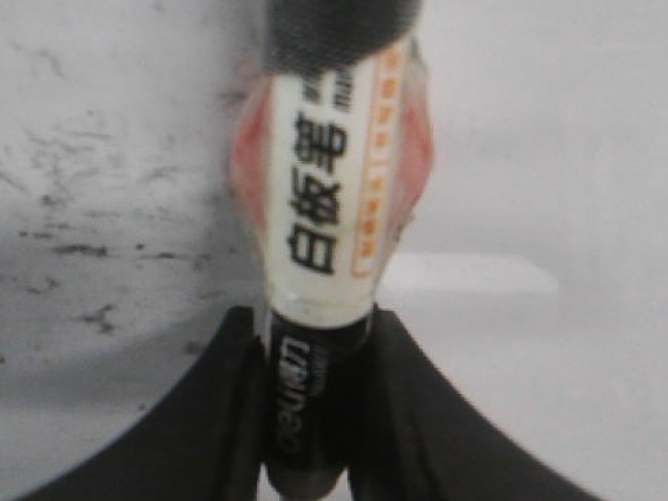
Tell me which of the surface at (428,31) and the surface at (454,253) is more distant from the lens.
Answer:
the surface at (454,253)
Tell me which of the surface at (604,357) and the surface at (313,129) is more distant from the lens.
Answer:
the surface at (604,357)
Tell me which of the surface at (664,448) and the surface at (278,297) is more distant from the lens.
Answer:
the surface at (664,448)
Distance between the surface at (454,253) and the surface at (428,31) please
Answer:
approximately 0.043 m
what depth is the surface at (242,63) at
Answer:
approximately 0.101 m
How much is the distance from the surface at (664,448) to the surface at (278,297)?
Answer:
approximately 0.117 m
